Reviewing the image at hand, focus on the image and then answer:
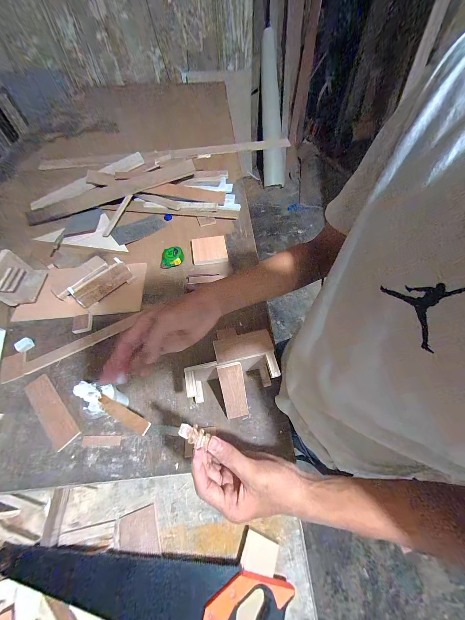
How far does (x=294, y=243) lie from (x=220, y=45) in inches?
62.05

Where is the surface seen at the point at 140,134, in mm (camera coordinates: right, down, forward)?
(-504, -959, 1153)

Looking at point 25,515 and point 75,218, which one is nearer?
point 25,515

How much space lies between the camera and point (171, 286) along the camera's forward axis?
0.659m

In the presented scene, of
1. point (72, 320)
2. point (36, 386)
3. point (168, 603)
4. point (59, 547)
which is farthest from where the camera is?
point (72, 320)

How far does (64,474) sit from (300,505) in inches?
18.51

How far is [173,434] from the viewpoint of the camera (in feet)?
1.524

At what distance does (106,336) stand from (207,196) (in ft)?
2.173

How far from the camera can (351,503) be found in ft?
0.822

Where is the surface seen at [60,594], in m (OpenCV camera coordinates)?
(-0.297, 0.493, 0.365)

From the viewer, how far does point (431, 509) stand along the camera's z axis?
0.812 ft

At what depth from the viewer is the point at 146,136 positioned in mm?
1187

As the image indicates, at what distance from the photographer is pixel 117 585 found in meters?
0.370

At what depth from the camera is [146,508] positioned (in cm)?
44.0

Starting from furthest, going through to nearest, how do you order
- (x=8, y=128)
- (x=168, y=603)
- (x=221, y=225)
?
(x=8, y=128)
(x=221, y=225)
(x=168, y=603)

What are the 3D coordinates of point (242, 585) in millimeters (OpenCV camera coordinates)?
(17, 483, 370)

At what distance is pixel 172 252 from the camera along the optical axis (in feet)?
2.283

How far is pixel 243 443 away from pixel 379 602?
124.0cm

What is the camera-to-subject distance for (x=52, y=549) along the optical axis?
1.327ft

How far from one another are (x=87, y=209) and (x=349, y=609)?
1988 millimetres

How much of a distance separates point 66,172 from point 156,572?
1.563 metres

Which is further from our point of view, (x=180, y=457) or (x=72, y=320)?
(x=72, y=320)

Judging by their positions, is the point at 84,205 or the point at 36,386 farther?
the point at 84,205
